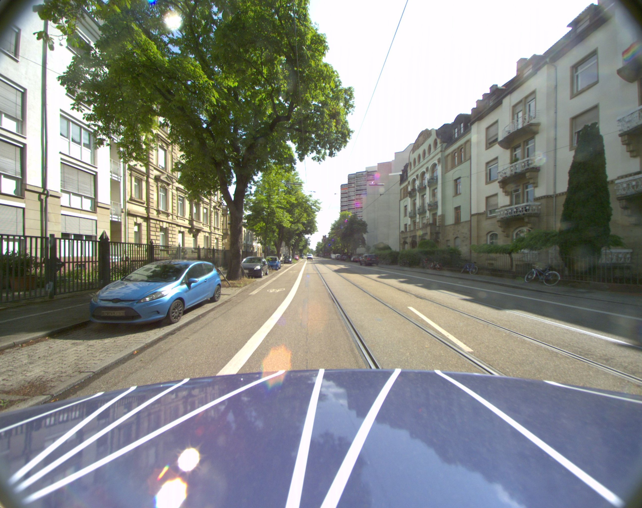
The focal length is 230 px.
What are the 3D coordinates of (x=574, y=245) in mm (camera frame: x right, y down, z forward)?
(11684, -488, 10466)

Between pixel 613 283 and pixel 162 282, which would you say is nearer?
pixel 162 282

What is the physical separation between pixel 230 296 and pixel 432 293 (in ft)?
27.8

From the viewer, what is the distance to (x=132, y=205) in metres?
17.9

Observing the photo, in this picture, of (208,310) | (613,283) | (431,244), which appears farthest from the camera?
(431,244)

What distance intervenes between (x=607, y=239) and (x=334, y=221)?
66032 millimetres

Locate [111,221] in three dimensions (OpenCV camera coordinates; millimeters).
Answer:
(-14947, -2510, 16013)

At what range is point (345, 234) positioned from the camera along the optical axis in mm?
61694

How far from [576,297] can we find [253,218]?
67.7 feet

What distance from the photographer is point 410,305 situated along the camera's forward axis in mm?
7357

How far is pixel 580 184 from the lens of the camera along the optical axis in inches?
410

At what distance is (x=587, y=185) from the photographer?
10226 mm

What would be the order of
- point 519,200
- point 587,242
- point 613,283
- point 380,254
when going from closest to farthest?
point 613,283
point 587,242
point 519,200
point 380,254

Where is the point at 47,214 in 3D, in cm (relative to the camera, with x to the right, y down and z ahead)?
(-1464, -222, 1203)

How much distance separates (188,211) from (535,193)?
33316 mm

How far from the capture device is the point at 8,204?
1050cm

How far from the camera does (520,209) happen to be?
17775 millimetres

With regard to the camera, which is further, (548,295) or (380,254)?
(380,254)

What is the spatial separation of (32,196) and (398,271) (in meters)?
24.9

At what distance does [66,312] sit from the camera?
20.6 ft

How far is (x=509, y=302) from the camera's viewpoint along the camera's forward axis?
8.01 metres

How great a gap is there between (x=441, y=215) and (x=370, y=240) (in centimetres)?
4313
